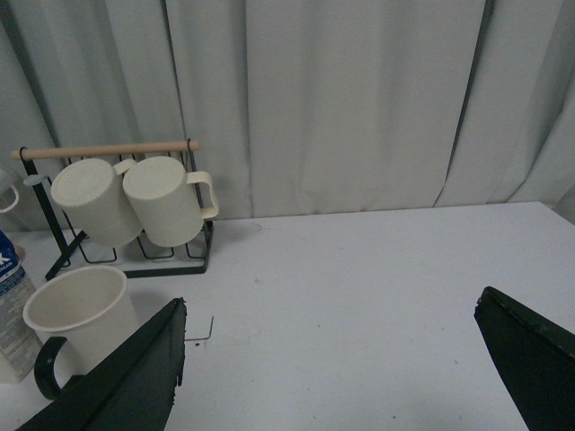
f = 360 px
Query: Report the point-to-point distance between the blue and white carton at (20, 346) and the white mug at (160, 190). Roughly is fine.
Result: 22 cm
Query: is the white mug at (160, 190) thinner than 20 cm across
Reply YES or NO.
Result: YES
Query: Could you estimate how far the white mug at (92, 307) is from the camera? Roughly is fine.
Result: 41 cm
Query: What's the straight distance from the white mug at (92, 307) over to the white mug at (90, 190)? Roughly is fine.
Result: 14 cm
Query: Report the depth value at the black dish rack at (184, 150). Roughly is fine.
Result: 49 cm
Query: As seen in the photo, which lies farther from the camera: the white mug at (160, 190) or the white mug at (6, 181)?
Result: the white mug at (6, 181)
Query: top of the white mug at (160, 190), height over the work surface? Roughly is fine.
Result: 17 cm
